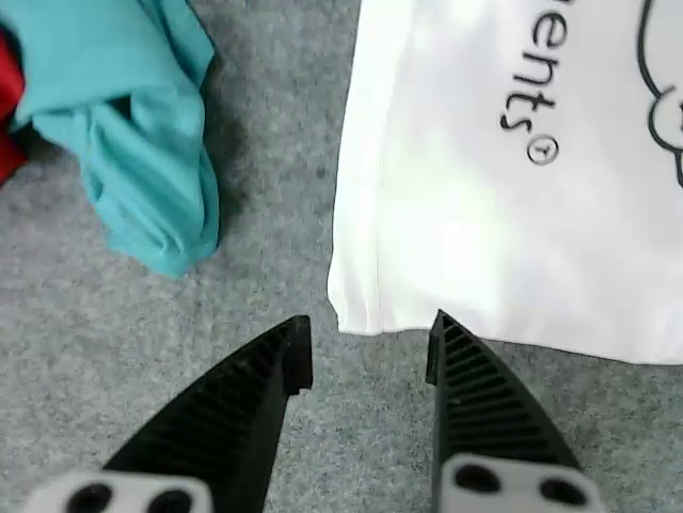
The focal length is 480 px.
Tell me how far it is between the spot at (353, 309) and the spot at (328, 143). (Unit: millimeters) Roughly is fine. Number only.
=> 71
Guess how far the spot at (37, 275) is from the lens. (Unit: millimeters) Roughly is fine. Number only.
=> 215
From the camera, how far is the spot at (353, 309) (millimeters)? Roughly is fine. Number only.
=> 209
Quick one: depth of the spot at (305, 42) (millimeters)? Roughly is fine. Number only.
=> 186
